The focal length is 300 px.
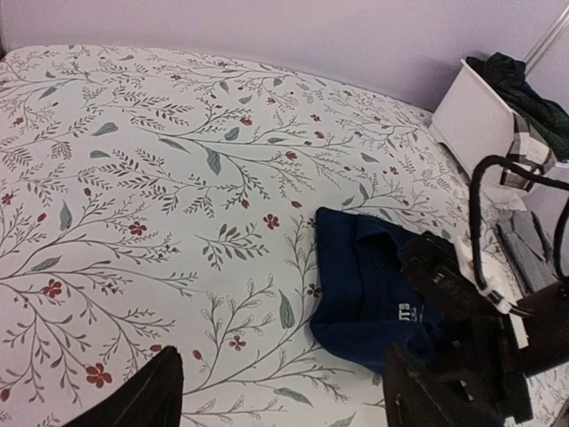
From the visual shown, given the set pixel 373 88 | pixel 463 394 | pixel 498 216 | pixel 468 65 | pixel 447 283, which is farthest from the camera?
pixel 373 88

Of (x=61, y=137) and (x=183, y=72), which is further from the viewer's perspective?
(x=183, y=72)

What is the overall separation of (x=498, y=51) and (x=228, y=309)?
2.719ft

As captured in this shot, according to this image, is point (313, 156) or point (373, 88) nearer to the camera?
point (313, 156)

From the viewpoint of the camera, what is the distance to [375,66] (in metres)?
0.56

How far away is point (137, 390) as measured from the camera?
6.3 centimetres

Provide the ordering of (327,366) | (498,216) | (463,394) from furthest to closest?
(498,216)
(327,366)
(463,394)

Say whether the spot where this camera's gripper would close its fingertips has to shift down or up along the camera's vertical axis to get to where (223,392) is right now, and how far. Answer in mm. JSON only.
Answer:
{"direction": "down", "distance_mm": 82}

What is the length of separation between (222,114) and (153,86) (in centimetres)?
10.5

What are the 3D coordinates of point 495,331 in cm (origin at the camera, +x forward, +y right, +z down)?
(14.8, 13.5, 7.7)

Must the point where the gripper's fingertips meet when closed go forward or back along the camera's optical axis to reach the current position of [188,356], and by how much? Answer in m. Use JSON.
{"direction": "forward", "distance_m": 0.105}

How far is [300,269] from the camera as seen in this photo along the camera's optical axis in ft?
0.91

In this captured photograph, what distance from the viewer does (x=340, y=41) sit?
0.50 meters

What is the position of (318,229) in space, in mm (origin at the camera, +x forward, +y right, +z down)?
(308, 38, 20)

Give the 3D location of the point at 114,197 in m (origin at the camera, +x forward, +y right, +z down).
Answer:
(0.249, -0.154, -0.011)

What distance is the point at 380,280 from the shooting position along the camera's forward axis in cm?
27.5

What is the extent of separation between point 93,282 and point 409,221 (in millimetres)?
365

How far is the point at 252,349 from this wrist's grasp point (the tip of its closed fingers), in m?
0.14

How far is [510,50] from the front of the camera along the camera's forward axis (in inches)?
22.08

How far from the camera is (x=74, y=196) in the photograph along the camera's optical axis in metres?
0.23

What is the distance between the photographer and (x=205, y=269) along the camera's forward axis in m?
0.24

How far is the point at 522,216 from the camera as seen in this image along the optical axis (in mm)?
474

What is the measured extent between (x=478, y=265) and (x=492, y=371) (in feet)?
0.26

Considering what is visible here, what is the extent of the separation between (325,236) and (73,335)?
245 millimetres

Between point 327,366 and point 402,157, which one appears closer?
point 327,366

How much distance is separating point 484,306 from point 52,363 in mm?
291

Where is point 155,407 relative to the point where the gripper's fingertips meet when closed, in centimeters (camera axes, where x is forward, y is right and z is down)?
(-2.3, -3.7, 0.6)
